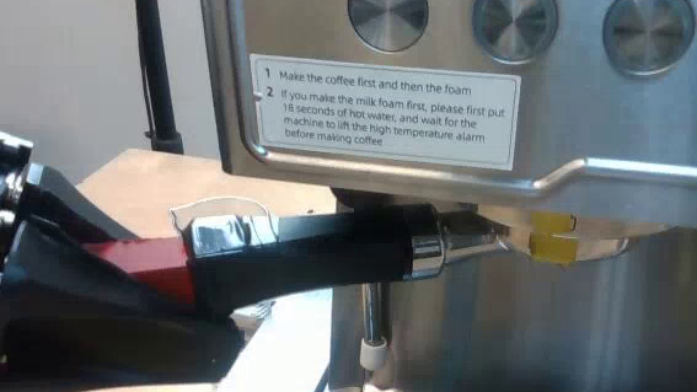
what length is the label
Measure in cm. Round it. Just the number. 7
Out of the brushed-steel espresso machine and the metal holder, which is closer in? brushed-steel espresso machine
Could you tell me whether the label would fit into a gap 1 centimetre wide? no
